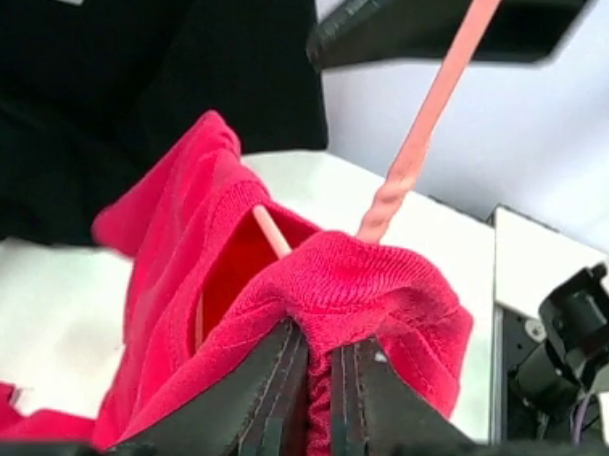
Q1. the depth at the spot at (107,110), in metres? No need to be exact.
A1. about 0.57 metres

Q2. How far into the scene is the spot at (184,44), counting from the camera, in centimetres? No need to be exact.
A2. about 51 centimetres

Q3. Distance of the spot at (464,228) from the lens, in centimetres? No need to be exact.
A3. about 76 centimetres

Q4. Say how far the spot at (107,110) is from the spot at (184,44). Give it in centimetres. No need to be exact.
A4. about 11 centimetres

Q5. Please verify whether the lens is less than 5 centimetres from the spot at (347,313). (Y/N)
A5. N

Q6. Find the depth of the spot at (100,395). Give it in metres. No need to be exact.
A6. about 0.45 metres

